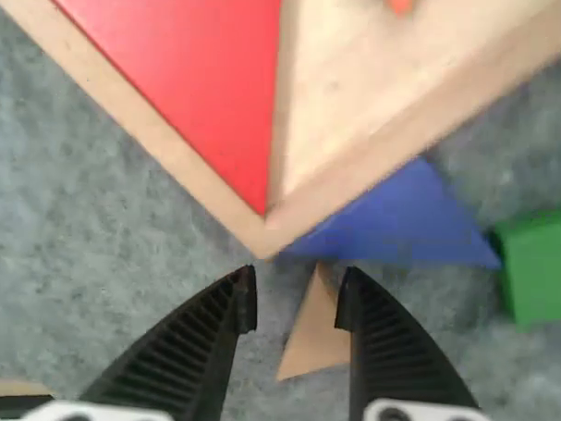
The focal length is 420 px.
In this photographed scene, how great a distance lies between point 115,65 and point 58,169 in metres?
0.038

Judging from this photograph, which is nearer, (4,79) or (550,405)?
(4,79)

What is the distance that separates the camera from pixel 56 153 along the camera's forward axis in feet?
0.400

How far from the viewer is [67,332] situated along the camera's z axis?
0.150m

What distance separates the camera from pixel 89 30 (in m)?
0.105

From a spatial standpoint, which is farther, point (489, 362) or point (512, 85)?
point (489, 362)

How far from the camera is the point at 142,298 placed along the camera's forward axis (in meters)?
0.144

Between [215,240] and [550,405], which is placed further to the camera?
[550,405]

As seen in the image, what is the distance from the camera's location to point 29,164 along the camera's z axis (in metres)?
0.123

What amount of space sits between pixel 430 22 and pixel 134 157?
88 millimetres

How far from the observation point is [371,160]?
12.0cm

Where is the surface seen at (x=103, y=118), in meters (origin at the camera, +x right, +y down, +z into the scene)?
(-0.050, -0.026, 0.118)

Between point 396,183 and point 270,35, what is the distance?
53mm

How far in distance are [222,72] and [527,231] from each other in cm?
10.2

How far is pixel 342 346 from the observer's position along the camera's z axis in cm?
15.2

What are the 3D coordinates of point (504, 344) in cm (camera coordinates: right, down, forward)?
(8.2, 4.9, 15.6)

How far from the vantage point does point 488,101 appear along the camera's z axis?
11.5 cm

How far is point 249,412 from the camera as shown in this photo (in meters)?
0.168

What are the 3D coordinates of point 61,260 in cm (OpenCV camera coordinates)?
(-7.2, 1.6, 13.7)

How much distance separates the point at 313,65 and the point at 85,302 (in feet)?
0.355

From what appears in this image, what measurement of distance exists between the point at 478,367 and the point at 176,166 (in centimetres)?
13.3
